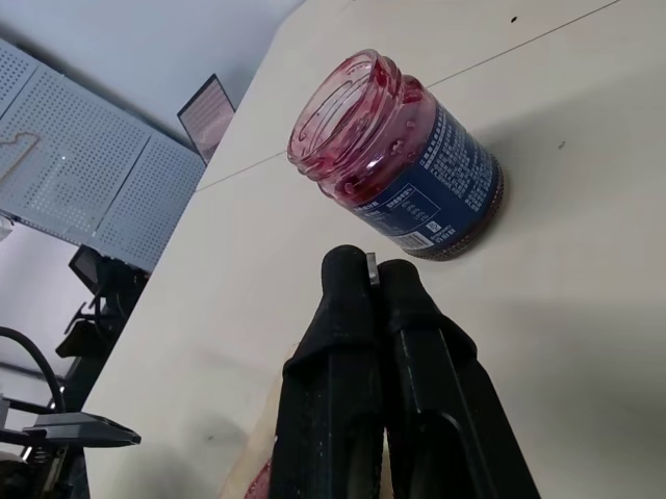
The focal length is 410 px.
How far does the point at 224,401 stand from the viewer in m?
0.279

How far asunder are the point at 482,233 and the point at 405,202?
0.142 ft

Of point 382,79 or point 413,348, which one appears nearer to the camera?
point 413,348

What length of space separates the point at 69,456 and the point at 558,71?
0.329 meters

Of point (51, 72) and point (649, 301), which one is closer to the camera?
point (649, 301)

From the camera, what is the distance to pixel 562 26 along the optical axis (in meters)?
0.199

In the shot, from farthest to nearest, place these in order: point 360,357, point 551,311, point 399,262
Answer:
point 551,311 → point 399,262 → point 360,357

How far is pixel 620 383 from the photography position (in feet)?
0.364

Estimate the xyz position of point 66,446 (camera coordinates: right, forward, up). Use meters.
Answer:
(-0.146, 0.227, -0.109)

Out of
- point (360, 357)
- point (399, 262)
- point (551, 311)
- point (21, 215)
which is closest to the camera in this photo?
point (360, 357)

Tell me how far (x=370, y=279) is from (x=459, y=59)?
21.8 cm

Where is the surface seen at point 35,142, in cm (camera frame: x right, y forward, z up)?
(-90.9, 126.4, 33.7)

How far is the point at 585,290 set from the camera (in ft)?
0.430

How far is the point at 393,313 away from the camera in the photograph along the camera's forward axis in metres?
0.074

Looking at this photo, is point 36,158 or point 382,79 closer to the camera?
point 382,79

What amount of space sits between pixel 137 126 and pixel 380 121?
4.910ft

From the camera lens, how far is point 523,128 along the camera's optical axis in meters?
0.186

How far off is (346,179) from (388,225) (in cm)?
3.0

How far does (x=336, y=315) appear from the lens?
7.3 cm

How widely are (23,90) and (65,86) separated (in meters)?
0.112

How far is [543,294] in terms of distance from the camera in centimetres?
14.2

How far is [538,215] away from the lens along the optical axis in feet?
0.520

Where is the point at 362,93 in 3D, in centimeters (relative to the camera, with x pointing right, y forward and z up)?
(1.2, 14.3, 5.5)
